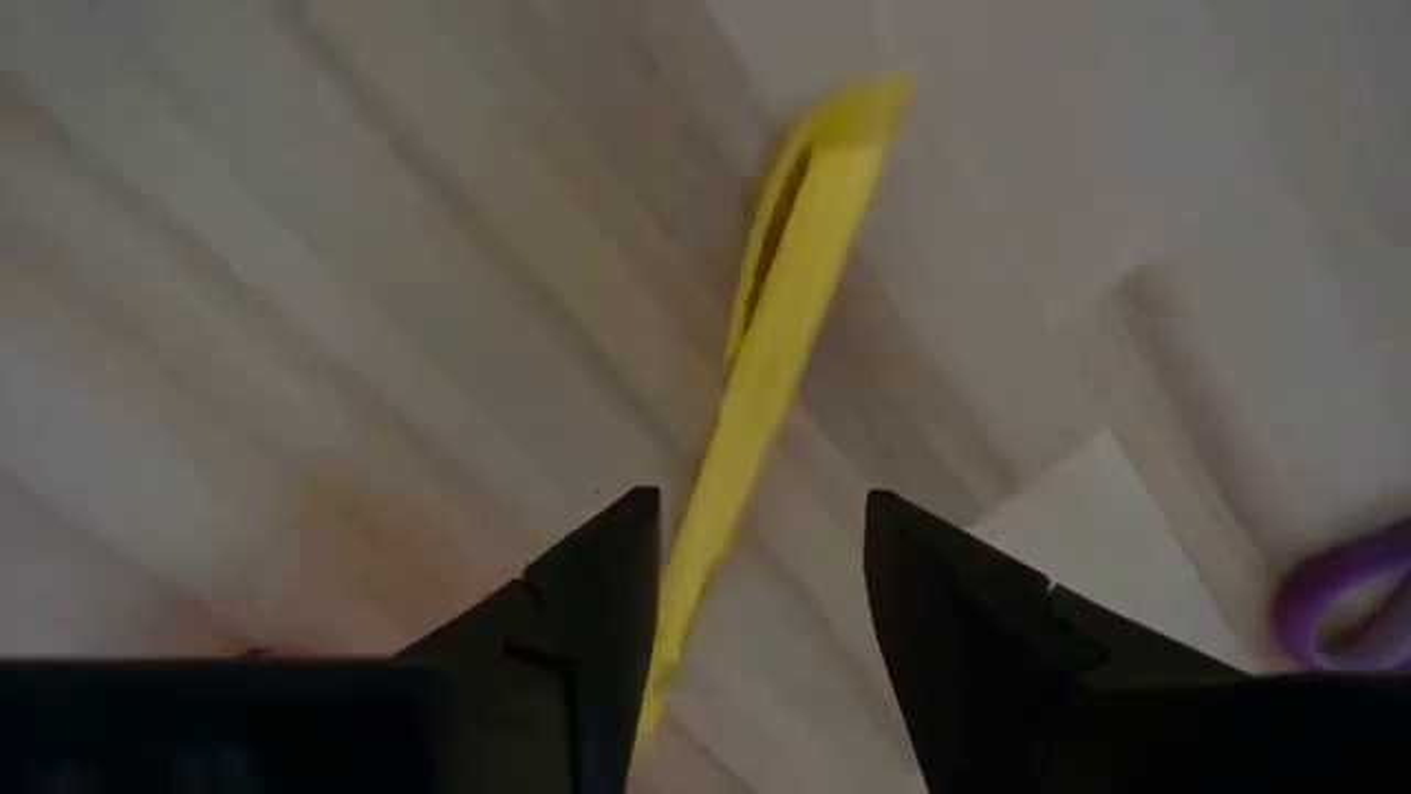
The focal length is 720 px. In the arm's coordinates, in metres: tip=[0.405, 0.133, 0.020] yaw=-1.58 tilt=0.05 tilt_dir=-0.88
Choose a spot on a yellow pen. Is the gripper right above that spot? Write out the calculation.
Yellow pen: pixel (777, 353)
Where the gripper would land: (759, 459)
Offset right in the picture ≈ 0.003 m
Offset up in the picture ≈ 0.021 m
Picture right, in the arm's axes = (cos(yaw), sin(yaw)) = (cos(-1.58), sin(-1.58)) = (-0.009, -1.000)
Picture up, in the arm's axes = (-sin(yaw), cos(yaw)) = (1.000, -0.009)
Move = offset right × picture right + offset up × picture up = 0.003 × (-0.009, -1.000) + 0.021 × (1.000, -0.009) = (0.021, -0.003) m
New position = tip + move = (0.405, 0.133) + (0.021, -0.003) = (0.426, 0.130) m
Length of the move = √(0.021² + (-0.003)²) = 0.021 m
Lined up (within 0.02 m)? 0.021 ≥ 0.02, so no
